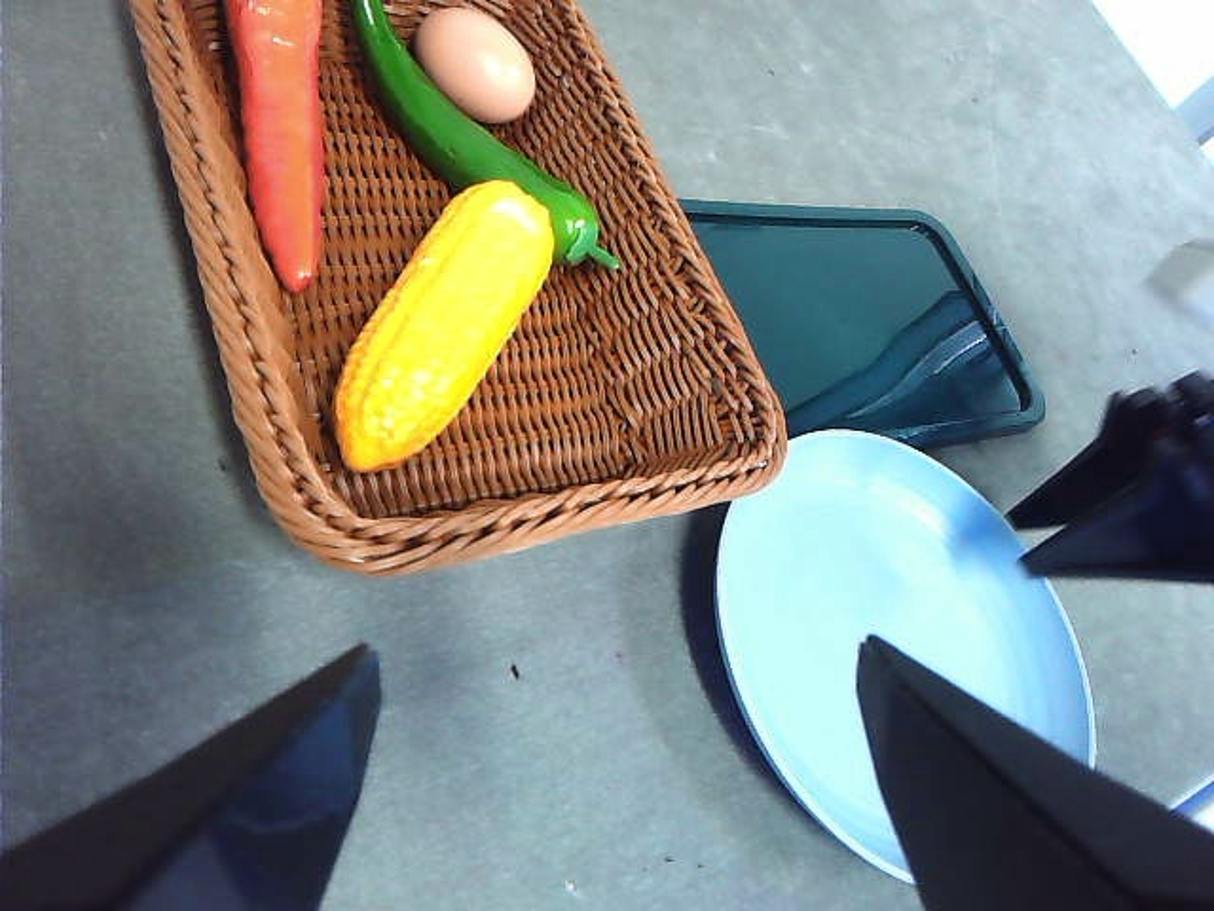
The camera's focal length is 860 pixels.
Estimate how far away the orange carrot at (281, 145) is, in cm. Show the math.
Actual size: about 2.9 cm
Opposite edges: (244, 146), (323, 145)
Size in the image = sqrt((323 - 244)^2 + (146 - 145)^2) = 79 px
Distance from the camera = focal length * actual size / size in the image = 860 * 2.9 / 79 = 31.6 cm
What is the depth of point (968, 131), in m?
0.693
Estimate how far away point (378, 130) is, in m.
0.394
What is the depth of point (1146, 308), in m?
0.684
